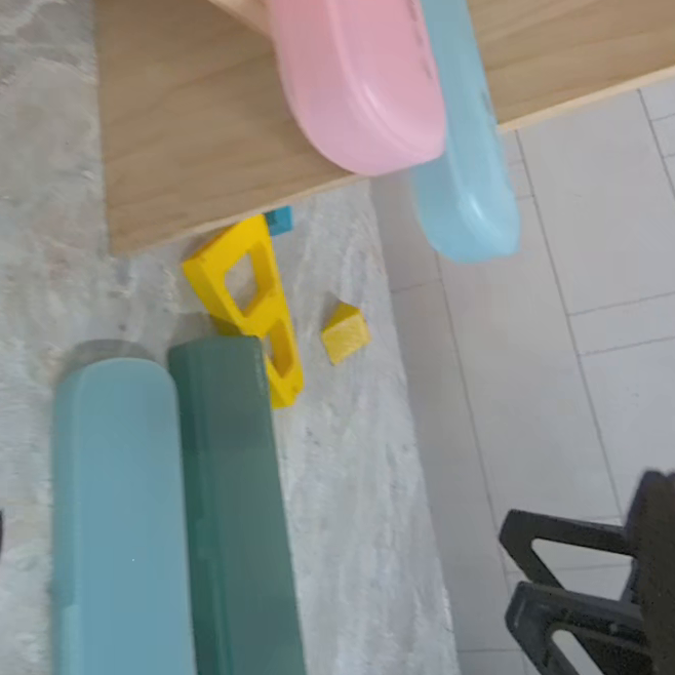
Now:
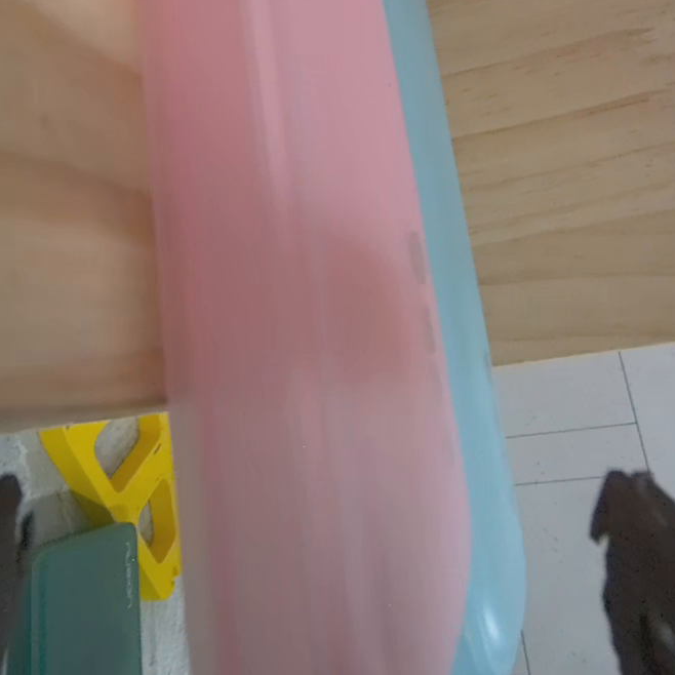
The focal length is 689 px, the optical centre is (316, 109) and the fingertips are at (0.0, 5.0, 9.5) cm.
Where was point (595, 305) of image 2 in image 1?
[568, 68]
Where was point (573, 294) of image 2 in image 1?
[553, 64]
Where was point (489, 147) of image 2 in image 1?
out of view
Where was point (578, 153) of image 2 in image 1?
out of view
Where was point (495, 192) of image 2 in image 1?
[495, 5]
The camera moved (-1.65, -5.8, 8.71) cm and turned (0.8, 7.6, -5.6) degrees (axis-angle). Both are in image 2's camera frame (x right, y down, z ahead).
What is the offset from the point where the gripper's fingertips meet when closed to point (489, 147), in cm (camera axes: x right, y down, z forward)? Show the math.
Match in image 1: out of view, so can't triangulate
Depth by eye ≈ 23.6 cm
Right of the camera = (x - centre x) * depth / focal length = (489 - 316) * 23.6 / 689 = 5.9 cm
Down from the camera = (y - centre y) * depth / focal length = (147 - 109) * 23.6 / 689 = 1.3 cm
From the fingertips = (right, down, depth) - fingertips = (5.9, 1.3, 23.6) - (0.0, 5.0, 9.5) = (5.9, -3.7, 14.1) cm
Between the fingers? no
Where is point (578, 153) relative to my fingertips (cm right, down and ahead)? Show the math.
Match in image 1: out of view, so can't triangulate
Depth by eye ≈ 22.4 cm
Right of the camera = (x - centre x) * depth / focal length = (578 - 316) * 22.4 / 689 = 8.5 cm
Down from the camera = (y - centre y) * depth / focal length = (153 - 109) * 22.4 / 689 = 1.4 cm
From the fingertips = (right, down, depth) - fingertips = (8.5, 1.4, 22.4) - (0.0, 5.0, 9.5) = (8.5, -3.6, 12.9) cm
Between the fingers? no
